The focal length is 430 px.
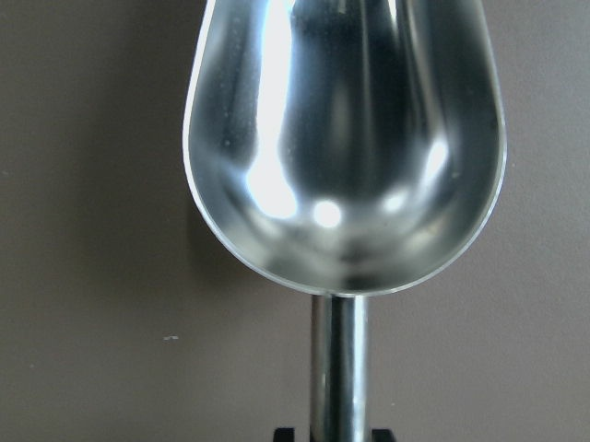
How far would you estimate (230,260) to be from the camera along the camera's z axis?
6.90 inches

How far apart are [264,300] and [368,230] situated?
0.06m

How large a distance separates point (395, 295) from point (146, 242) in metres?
0.10

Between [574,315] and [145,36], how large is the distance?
21.1 centimetres

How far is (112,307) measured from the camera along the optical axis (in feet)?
0.58

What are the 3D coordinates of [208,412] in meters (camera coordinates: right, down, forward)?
(-0.037, 0.083, 0.182)

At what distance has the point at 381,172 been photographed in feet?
0.46

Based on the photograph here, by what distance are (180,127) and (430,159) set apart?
0.315ft

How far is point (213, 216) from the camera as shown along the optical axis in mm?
129

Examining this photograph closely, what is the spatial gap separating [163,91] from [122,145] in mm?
27

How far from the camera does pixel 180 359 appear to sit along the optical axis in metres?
0.18

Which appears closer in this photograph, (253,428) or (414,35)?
(414,35)

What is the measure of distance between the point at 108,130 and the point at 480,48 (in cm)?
14.5

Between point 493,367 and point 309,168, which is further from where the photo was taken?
point 493,367

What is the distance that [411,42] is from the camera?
14.4 centimetres

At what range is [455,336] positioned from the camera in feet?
0.60

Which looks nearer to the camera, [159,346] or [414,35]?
[414,35]

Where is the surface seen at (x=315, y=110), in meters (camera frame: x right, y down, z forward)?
(0.006, -0.036, 0.141)

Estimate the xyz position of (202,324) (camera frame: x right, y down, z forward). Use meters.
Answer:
(-0.039, 0.044, 0.178)

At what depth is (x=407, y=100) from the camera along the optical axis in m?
0.14

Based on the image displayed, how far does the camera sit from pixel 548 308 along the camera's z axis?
0.18m
